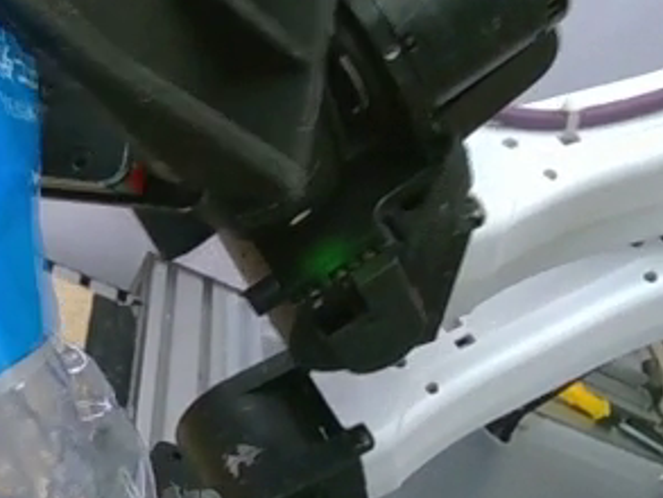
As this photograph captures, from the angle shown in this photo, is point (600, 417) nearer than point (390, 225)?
No

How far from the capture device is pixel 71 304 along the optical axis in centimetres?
65.9

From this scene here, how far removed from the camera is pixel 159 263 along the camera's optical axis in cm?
73.3

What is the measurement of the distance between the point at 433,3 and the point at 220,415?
0.211 m

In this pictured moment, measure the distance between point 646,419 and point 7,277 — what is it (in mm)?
910

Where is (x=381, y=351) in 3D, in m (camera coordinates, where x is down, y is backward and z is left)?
(0.035, -0.332, -0.015)

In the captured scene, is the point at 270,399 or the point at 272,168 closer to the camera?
the point at 272,168

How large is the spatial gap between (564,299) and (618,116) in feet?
0.296

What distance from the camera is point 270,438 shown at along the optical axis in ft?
1.327

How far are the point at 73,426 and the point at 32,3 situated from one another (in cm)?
5.1

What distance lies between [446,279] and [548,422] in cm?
56.1

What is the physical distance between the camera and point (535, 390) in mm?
457

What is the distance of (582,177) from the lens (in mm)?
370

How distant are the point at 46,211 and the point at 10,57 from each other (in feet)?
1.975

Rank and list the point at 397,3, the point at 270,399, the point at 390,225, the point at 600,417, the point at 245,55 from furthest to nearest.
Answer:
1. the point at 600,417
2. the point at 270,399
3. the point at 390,225
4. the point at 397,3
5. the point at 245,55

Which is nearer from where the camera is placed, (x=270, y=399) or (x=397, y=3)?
(x=397, y=3)

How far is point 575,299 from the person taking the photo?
44.5 cm

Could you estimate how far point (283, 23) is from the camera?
171 millimetres

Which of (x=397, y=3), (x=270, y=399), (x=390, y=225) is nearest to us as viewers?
(x=397, y=3)

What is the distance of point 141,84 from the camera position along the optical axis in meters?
0.140

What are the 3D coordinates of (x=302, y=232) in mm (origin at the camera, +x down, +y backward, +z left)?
(-5, -308, 10)

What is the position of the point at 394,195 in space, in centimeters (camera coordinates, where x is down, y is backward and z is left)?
(-1.5, -30.1, -1.7)

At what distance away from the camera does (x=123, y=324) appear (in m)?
0.672
